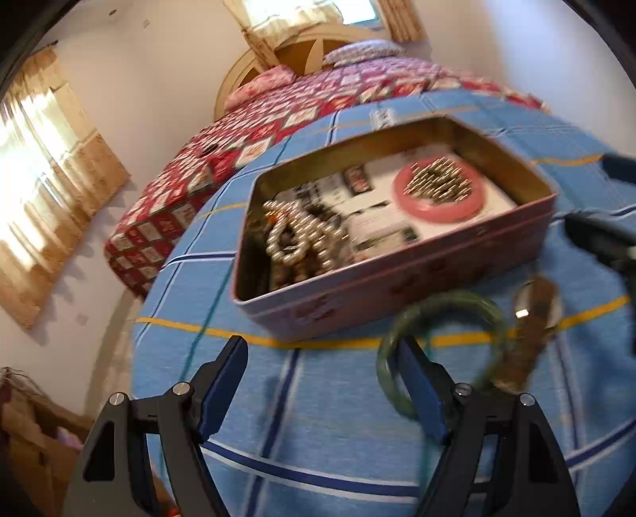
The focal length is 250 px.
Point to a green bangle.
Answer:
(437, 338)

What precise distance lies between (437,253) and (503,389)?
7.3 centimetres

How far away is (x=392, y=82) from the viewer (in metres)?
0.458

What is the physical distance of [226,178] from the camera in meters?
0.516

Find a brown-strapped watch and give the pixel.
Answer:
(533, 330)

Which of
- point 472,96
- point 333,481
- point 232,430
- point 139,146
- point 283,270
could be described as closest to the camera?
point 333,481

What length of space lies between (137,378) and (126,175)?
7.314ft

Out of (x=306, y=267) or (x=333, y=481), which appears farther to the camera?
(x=306, y=267)

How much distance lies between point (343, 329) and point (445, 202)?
0.127m

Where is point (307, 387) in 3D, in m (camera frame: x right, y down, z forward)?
(-0.007, 0.064, 0.127)

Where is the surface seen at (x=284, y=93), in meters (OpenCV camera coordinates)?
(-0.221, -1.088, 1.171)

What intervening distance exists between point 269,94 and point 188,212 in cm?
151.1

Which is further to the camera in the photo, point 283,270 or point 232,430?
point 283,270

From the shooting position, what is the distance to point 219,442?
108 mm

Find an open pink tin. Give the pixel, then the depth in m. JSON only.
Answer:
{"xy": [398, 286], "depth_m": 0.118}

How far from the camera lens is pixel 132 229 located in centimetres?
65.2

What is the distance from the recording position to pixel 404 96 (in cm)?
34.1

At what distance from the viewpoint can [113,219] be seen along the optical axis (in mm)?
1436

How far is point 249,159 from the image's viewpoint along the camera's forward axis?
47.0 cm

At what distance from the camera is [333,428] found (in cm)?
10.6
